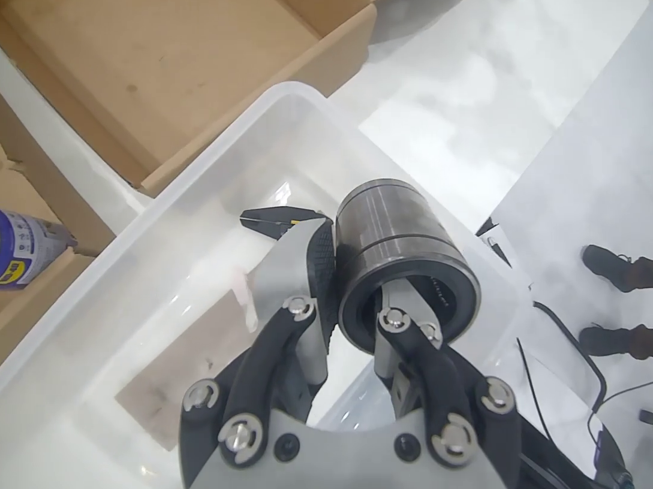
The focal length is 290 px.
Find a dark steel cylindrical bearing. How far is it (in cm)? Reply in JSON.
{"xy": [401, 252], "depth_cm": 10.4}
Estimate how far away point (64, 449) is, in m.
0.20
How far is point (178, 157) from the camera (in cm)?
16.9
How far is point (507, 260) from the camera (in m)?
0.97
